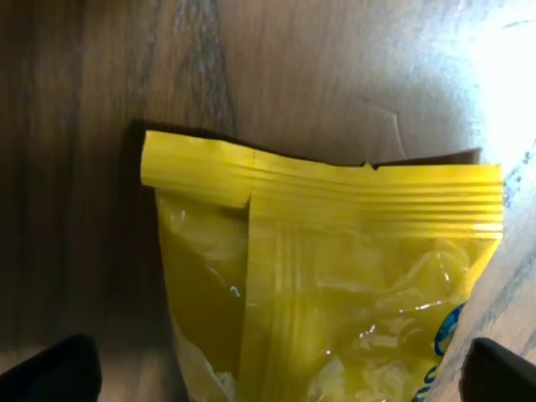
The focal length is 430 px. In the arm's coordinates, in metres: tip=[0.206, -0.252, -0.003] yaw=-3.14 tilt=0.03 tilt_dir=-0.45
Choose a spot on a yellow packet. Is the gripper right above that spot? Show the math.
Yellow packet: at (370, 244)
Going straight down, the gripper lands at: (273, 359)
Gap right in the picture ≈ 0.017 m
Gap up in the picture ≈ 0.034 m
Picture right, in the arm's axes = (cos(yaw), sin(yaw)) = (cos(-3.14), sin(-3.14)) = (-1.000, -0.002)
Picture up, in the arm's axes = (-sin(yaw), cos(yaw)) = (0.002, -1.000)
Move = gap right * picture right + gap up * picture up = 0.017 * (-1.000, -0.002) + 0.034 * (0.002, -1.000) = (-0.017, -0.034) m
New position = tip + move = (0.206, -0.252) + (-0.017, -0.034) = (0.189, -0.286) m
Length of the move = sqrt((-0.017)^2 + (-0.034)^2) = 0.038 m
Lined up (within 0.02 m)? 0.038 >= 0.02, so no
